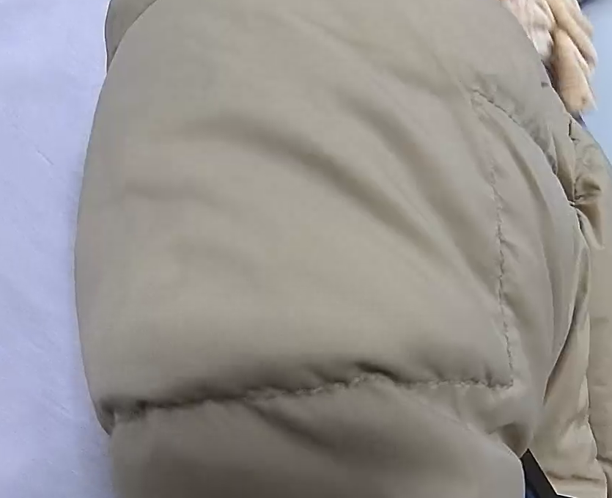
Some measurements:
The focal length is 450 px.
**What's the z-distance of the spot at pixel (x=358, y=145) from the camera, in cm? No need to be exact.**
8 cm or so.

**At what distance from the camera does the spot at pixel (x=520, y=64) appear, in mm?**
Close to 105 mm.

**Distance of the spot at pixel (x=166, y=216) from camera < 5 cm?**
no

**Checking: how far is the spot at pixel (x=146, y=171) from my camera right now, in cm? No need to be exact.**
Estimated at 9 cm.

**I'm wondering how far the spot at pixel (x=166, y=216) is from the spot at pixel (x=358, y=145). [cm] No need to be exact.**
Approximately 4 cm.

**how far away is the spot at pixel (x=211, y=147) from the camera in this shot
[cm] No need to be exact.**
Roughly 8 cm from the viewpoint.

